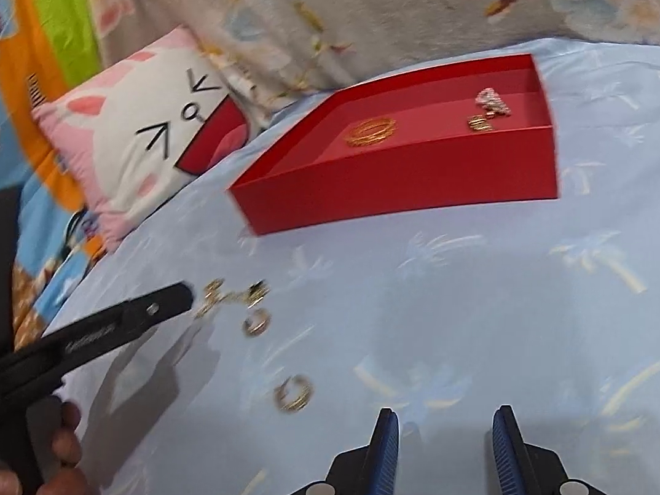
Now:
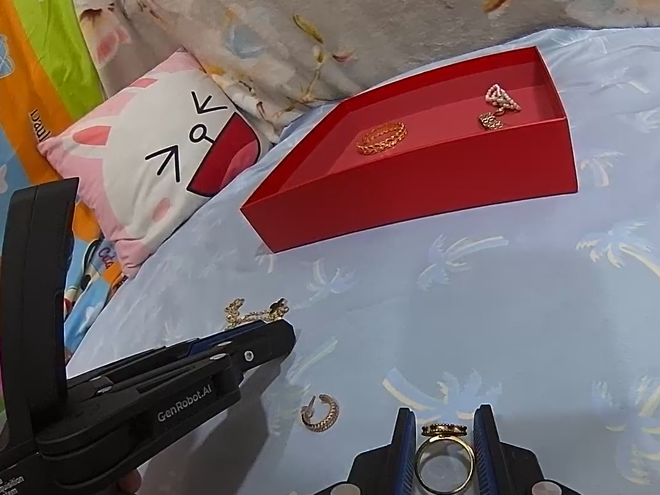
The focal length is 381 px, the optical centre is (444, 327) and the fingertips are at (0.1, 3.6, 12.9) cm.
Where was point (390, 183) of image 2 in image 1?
[376, 176]
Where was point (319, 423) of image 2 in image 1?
[292, 403]
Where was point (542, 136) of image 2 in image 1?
[528, 142]
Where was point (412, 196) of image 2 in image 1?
[396, 191]
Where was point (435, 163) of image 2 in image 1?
[421, 159]
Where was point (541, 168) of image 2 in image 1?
[524, 173]
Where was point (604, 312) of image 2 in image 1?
[573, 314]
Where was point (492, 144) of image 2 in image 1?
[479, 145]
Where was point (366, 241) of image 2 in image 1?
[348, 231]
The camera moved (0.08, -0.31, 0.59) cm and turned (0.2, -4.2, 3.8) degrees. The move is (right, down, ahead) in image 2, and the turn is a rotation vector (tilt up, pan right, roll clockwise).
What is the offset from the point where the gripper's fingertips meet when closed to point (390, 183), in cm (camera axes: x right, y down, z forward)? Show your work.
In image 1: (376, 176)
Lens distortion: small
Without the rotation = (376, 176) rotated by (-0.2, 4.2, -3.8) degrees = (395, 183)
Disparity in x = 395 - 390 = 5 px, too small to triangulate
Estimated depth: about 22.5 cm
Right of the camera: about -3.4 cm
Down from the camera: about -9.0 cm
From the fingertips = (right, down, depth) - fingertips = (-3.4, -9.0, 22.5) - (0.1, 3.6, 12.9) = (-3.5, -12.6, 9.6) cm
Is that point where the fingertips would close? no
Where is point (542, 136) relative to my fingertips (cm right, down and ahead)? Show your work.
In image 1: (528, 142)
Lens distortion: too large to triangulate
Estimated depth: about 18.7 cm
Right of the camera: about 5.4 cm
Down from the camera: about -10.6 cm
From the fingertips = (right, down, depth) - fingertips = (5.4, -10.6, 18.7) - (0.1, 3.6, 12.9) = (5.3, -14.2, 5.8) cm
Is that point where the fingertips would close? no
